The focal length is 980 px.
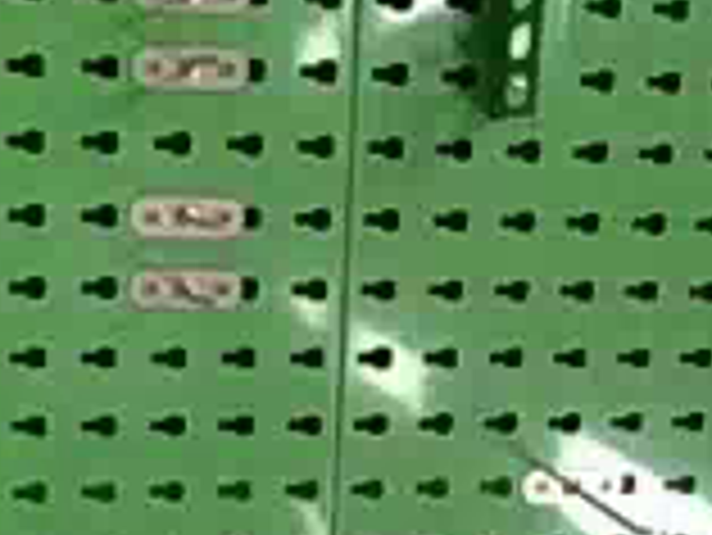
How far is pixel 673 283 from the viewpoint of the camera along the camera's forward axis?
813mm

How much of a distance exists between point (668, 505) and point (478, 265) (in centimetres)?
26.1

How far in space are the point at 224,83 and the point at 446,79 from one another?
164 mm

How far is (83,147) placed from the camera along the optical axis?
2.240 ft

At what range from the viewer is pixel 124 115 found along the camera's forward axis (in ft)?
2.260

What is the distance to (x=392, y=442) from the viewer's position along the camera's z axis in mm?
769

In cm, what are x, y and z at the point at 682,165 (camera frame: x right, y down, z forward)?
(23.8, -7.4, 80.3)

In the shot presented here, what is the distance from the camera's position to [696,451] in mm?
836

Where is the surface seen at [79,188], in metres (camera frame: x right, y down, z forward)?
(-0.198, -0.057, 0.685)

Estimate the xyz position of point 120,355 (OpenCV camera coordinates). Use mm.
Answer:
(-175, 65, 706)

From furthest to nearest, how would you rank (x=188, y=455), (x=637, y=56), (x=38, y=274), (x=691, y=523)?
(x=691, y=523) → (x=637, y=56) → (x=188, y=455) → (x=38, y=274)

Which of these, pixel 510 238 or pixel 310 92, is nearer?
pixel 310 92

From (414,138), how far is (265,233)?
12.9 centimetres

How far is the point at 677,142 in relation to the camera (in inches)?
31.49

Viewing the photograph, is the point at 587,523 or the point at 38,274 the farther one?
the point at 587,523

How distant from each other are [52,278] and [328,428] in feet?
0.784

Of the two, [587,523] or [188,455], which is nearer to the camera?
[188,455]

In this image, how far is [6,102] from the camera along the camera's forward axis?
2.184 ft

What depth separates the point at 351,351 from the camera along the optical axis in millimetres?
752

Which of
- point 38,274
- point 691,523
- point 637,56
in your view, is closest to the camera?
point 38,274

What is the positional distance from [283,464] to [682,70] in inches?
16.38

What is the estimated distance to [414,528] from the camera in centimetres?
78.2

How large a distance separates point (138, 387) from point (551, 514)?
34.7 centimetres
